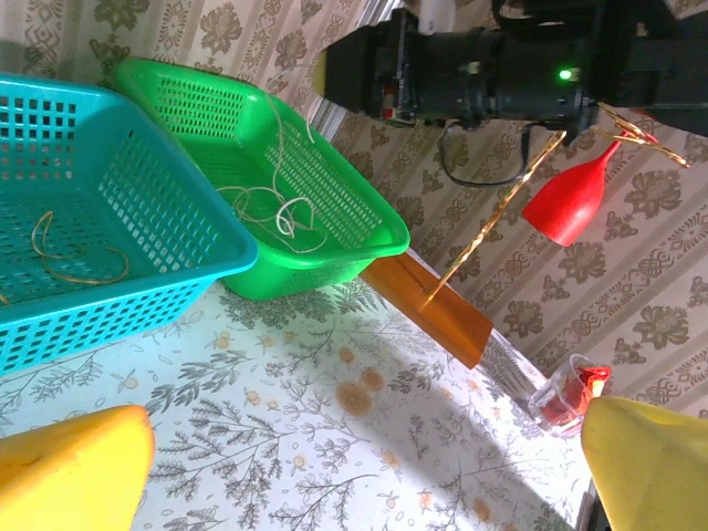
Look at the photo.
[request] Point (298, 425) — depth?
[reply] 38.2 cm
[request] depth of point (267, 38)
[reply] 66.3 cm
[request] How far back from the lens is point (488, 330)?
[reply] 64.5 cm
[request] Guess how far point (122, 187) is from the lens.
[reply] 43.3 cm
[request] Calculate the distance from point (122, 187) to point (105, 168).
[reply] 3.3 cm
